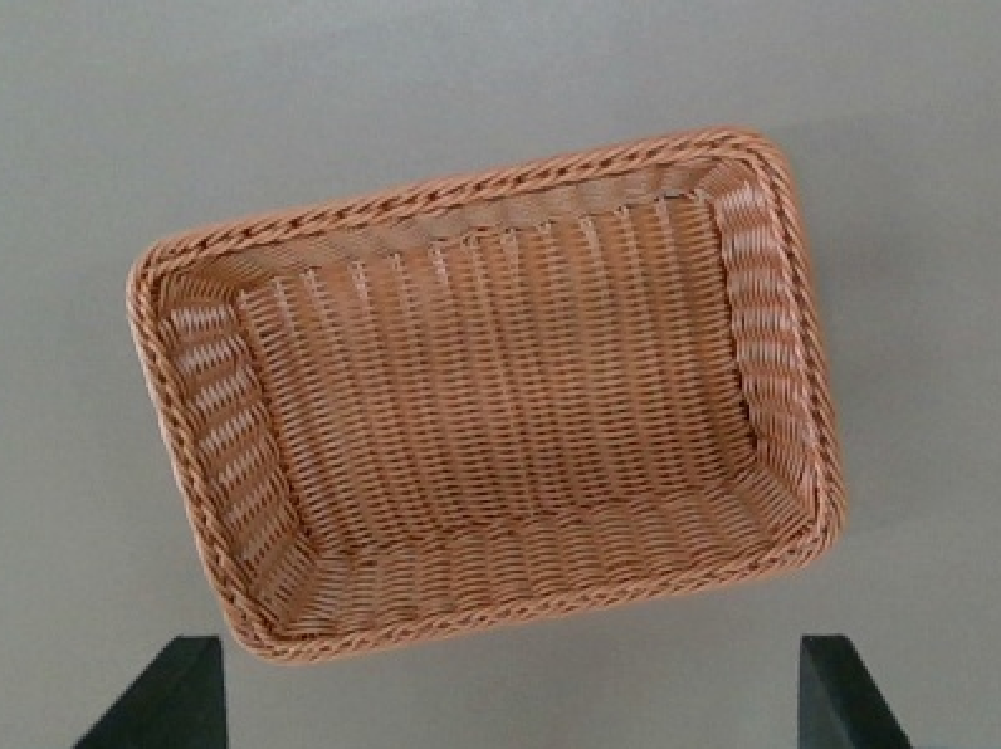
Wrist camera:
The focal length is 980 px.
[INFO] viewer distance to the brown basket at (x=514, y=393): 56.5 cm
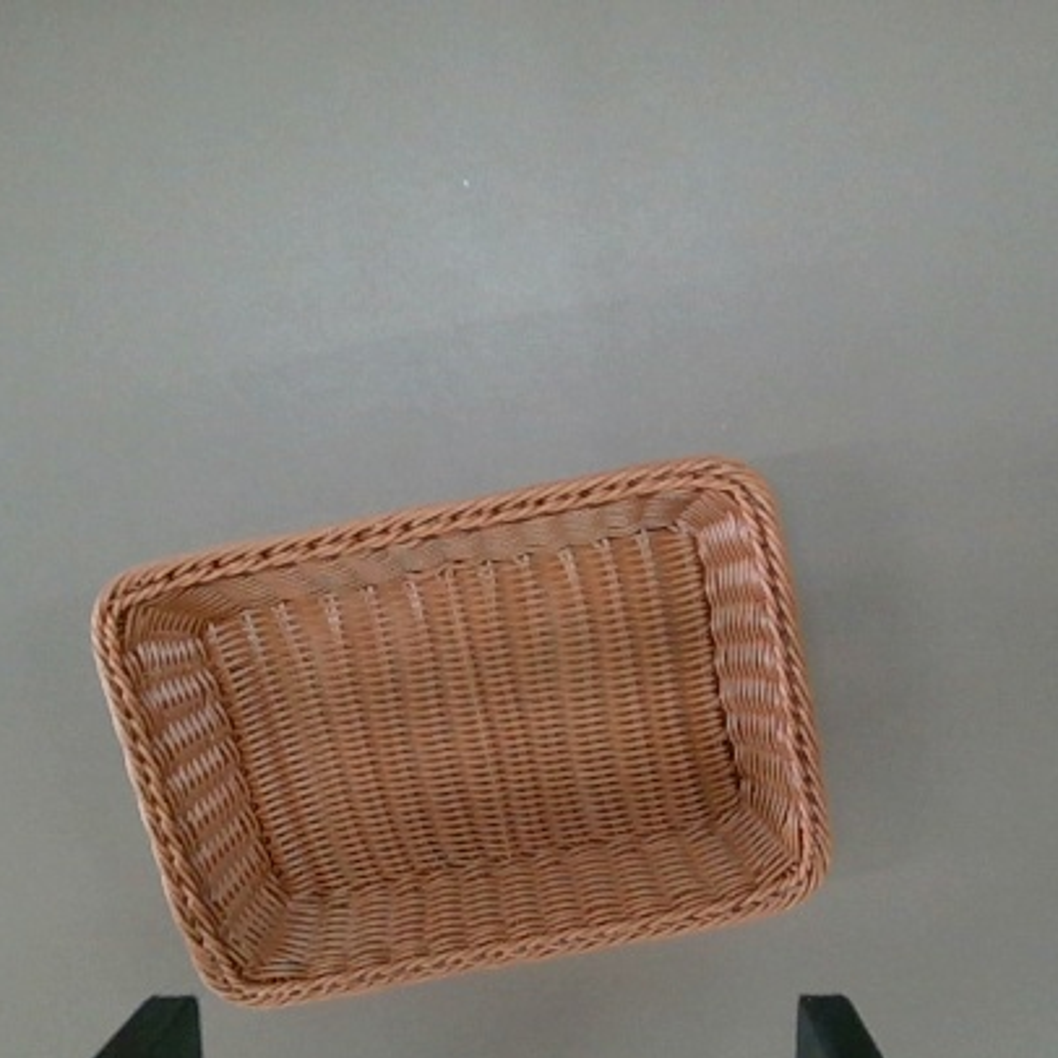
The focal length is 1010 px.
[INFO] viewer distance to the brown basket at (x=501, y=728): 56.9 cm
